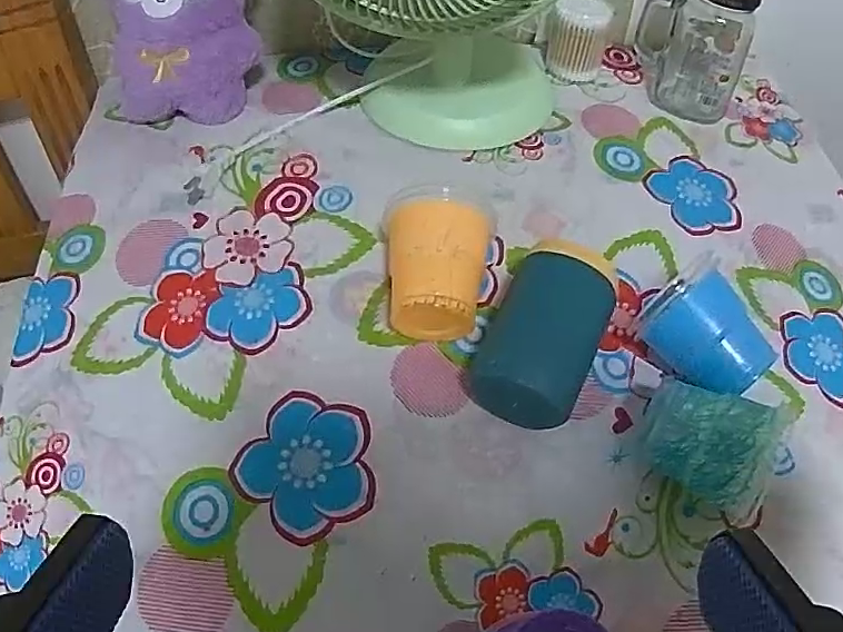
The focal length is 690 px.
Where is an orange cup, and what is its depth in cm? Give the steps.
Position in the image: (435, 268)
Endpoints: (430, 342), (439, 196)
Apparent size = √((439 − 430)² + (342 − 196)²) = 146 px
Physical size ≈ 9.2 cm
Distance from the camera = focal length × physical size / apparent size = 690 × 9.2 / 146 = 43.5 cm
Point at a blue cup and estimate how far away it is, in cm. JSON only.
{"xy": [710, 329], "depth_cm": 38.6}
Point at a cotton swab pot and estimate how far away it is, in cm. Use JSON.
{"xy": [576, 35], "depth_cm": 57.8}
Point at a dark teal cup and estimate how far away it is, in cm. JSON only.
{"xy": [543, 346], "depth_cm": 38.5}
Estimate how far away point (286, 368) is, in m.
0.435
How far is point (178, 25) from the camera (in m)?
0.506
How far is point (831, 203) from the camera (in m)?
0.533
